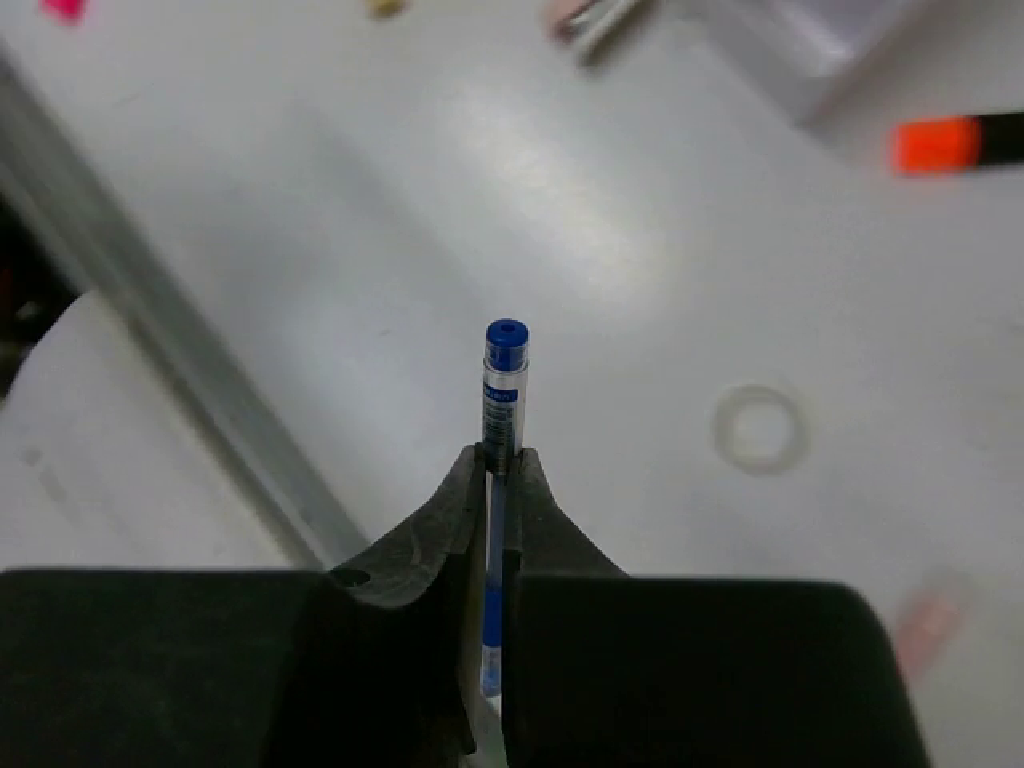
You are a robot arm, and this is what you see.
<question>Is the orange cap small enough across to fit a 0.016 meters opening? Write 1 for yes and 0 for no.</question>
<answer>0</answer>
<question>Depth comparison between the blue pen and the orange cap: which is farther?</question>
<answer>the orange cap</answer>
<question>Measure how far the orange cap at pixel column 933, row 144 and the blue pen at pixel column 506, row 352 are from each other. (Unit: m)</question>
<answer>0.334 meters</answer>
